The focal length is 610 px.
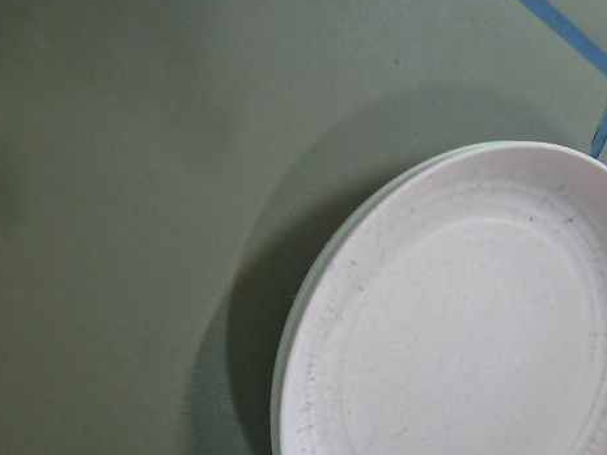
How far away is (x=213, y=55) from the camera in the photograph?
0.792ft

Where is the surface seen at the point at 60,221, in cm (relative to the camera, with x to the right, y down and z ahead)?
(-9.0, -0.2, 23.1)

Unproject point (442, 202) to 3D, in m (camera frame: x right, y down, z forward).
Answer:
(0.064, -0.012, 0.276)

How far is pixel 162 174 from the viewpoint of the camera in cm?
24.2

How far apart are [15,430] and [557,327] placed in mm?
261

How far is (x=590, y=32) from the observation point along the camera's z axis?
1.016 feet

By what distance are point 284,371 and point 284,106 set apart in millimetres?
110

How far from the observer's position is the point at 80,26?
0.731ft

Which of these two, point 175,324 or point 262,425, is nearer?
point 175,324

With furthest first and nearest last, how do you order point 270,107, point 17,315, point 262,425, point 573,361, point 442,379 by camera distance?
point 573,361 > point 442,379 > point 262,425 > point 270,107 > point 17,315

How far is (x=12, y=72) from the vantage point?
21.7cm

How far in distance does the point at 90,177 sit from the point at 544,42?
8.85 inches

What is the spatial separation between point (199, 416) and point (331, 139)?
132 millimetres

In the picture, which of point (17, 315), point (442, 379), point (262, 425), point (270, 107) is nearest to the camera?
point (17, 315)

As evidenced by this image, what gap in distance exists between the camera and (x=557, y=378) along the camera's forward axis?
327 mm

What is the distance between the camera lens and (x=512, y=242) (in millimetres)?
300

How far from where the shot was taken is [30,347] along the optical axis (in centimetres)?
23.4

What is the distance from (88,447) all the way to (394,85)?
19.9 centimetres

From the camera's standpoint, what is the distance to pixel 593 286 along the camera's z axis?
12.65 inches

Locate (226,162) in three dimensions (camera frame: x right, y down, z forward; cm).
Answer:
(-3.1, -2.6, 25.0)

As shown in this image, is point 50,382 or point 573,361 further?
point 573,361

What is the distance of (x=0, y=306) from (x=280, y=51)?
0.474ft

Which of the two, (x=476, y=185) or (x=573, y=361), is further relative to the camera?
(x=573, y=361)
